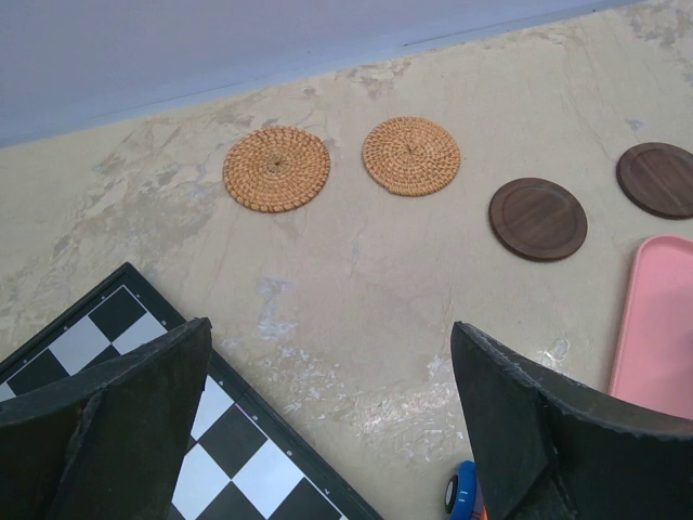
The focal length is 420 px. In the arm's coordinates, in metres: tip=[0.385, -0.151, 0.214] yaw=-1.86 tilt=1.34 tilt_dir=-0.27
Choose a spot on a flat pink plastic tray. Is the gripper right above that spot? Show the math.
Flat pink plastic tray: at (656, 324)
Spot straight below the gripper: (351, 420)
Error right in the image ~ 0.254 m
Error up in the image ~ 0.073 m
Image right, in the arm's axes = (cos(yaw), sin(yaw)) = (cos(-1.86), sin(-1.86)) = (-0.285, -0.958)
Image up, in the arm's axes = (-sin(yaw), cos(yaw)) = (0.958, -0.285)
Move = error right * image right + error up * image up = 0.254 * (-0.285, -0.958) + 0.073 * (0.958, -0.285) = (-0.002, -0.264) m
Goal = tip + move = (0.385, -0.151) + (-0.002, -0.264) = (0.383, -0.415) m
Distance to move = sqrt((-0.002)**2 + (-0.264)**2) = 0.264 m
Lined up (within 0.02 m)? 0.264 >= 0.02, so no
